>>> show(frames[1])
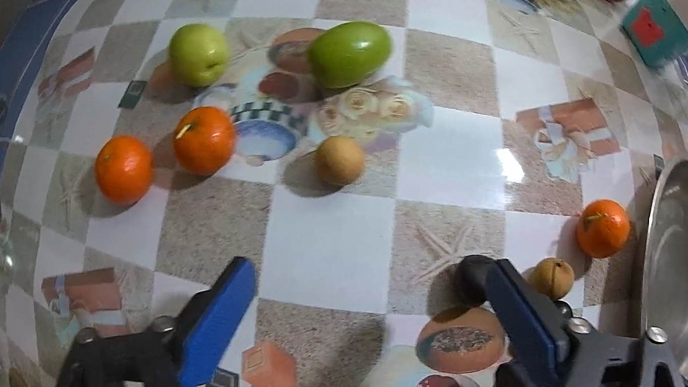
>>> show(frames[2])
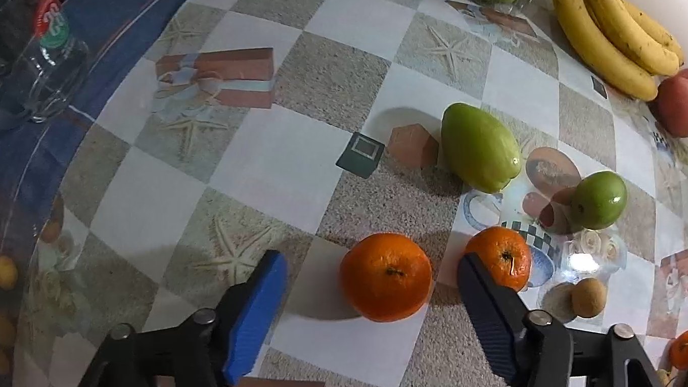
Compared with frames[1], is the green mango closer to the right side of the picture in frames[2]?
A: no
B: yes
B
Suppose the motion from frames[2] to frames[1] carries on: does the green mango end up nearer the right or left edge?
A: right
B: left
B
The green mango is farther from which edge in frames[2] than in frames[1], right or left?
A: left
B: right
A
